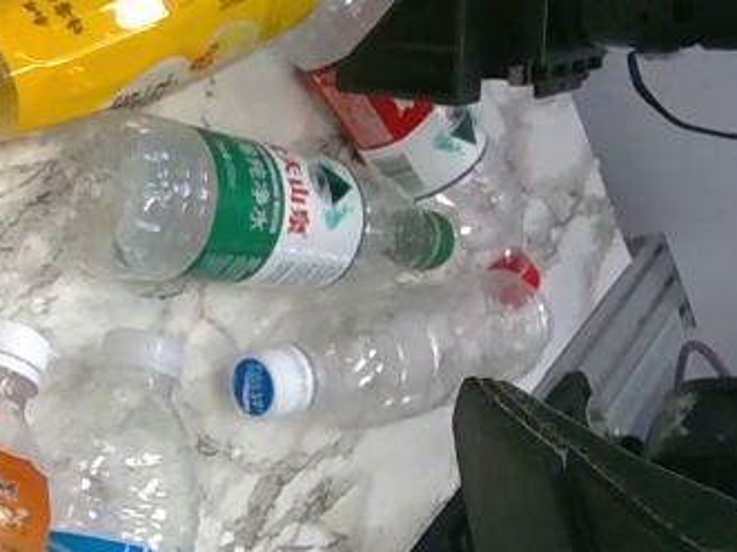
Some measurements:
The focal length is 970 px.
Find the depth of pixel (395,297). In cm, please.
around 49.7 centimetres
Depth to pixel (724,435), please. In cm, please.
around 54.4 centimetres
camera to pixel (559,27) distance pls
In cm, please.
around 42.9 centimetres
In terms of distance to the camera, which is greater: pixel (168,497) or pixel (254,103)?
pixel (254,103)
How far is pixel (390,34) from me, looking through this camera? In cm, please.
around 44.5 centimetres
